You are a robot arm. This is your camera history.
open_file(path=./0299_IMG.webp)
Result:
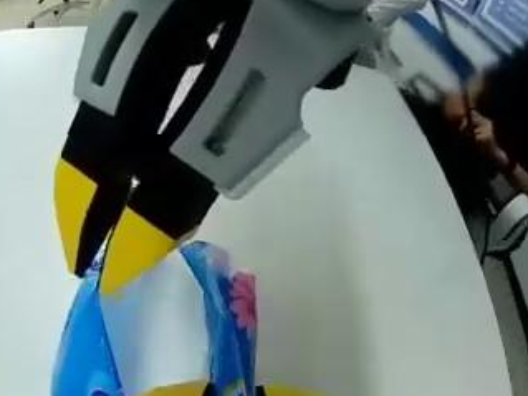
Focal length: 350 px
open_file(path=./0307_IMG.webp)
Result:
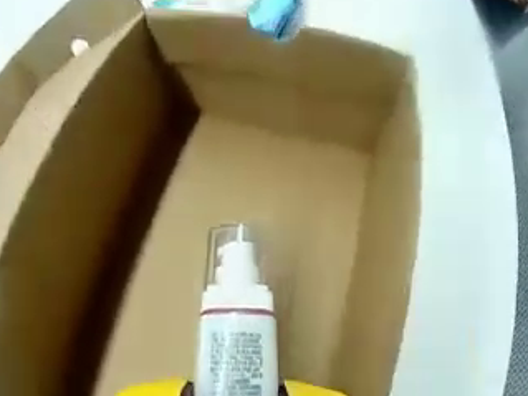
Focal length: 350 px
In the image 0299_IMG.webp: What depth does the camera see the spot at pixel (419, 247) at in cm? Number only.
28.9
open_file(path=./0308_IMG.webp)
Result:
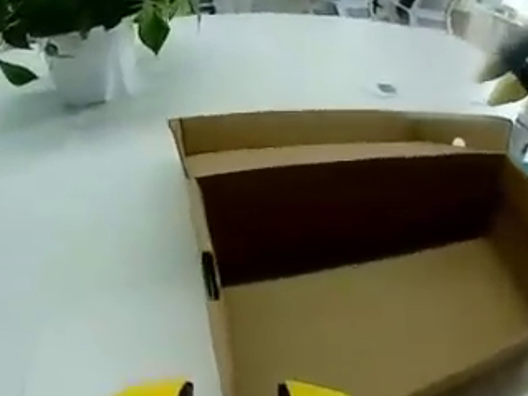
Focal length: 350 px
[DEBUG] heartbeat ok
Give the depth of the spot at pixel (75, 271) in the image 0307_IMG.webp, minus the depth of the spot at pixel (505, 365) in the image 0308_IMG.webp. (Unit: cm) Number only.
-5.0
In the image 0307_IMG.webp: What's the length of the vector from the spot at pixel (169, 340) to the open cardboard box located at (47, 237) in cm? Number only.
8.9
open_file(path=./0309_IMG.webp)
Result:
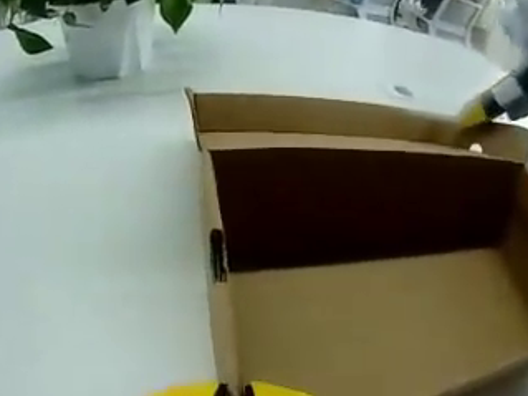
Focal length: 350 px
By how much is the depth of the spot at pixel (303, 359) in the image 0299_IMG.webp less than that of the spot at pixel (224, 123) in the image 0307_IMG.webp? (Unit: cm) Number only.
4.3
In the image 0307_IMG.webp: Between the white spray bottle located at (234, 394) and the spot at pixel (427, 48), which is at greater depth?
spot at pixel (427, 48)
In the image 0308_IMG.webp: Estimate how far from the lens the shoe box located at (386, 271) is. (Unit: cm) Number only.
27.6
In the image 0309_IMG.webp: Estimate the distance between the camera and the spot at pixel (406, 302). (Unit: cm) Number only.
23.4
